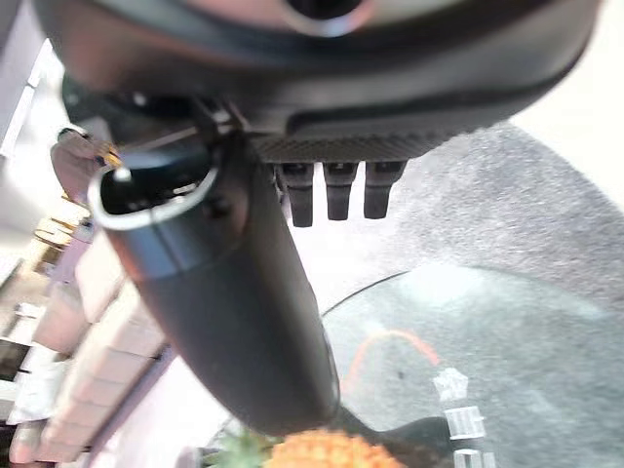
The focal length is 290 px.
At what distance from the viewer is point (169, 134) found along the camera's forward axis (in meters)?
0.050

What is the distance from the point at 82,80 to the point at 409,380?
0.271m

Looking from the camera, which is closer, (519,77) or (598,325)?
(519,77)

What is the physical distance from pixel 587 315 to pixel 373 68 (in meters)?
0.218

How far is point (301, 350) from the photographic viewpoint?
74 mm

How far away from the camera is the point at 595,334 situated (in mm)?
167

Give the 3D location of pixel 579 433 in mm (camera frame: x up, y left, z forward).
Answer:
(-102, -145, 152)

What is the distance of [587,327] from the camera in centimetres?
17.1

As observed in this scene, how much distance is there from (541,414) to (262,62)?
0.230 m

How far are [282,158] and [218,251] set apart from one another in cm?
3.2

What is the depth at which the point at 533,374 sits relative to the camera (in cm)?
18.1

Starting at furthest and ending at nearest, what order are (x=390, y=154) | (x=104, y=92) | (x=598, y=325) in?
(x=598, y=325)
(x=390, y=154)
(x=104, y=92)

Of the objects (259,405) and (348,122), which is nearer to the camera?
(348,122)

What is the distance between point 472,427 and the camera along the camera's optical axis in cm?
19.4

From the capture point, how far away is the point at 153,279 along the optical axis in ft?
0.173

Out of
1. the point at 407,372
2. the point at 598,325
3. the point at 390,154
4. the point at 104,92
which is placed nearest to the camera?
the point at 104,92

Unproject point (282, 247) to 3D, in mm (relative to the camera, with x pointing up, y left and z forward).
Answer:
(-1, 6, 64)

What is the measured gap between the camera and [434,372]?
230 mm

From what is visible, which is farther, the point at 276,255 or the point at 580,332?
the point at 580,332

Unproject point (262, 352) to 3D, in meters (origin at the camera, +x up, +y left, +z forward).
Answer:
(-0.025, 0.011, 0.065)

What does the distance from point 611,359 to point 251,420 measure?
0.198 m

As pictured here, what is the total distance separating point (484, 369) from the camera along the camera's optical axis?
205mm

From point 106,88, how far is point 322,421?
9.7 cm
